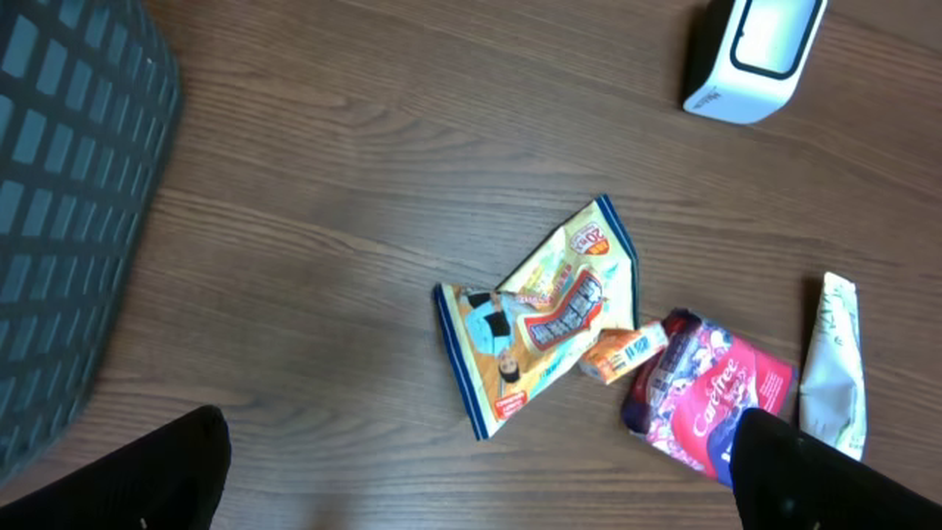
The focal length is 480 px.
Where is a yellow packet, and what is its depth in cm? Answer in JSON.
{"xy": [521, 329], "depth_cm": 41.9}
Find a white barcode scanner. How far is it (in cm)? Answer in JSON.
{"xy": [754, 34], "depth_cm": 43.2}
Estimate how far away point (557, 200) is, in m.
0.477
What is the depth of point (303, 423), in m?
0.433
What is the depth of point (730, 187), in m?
0.511
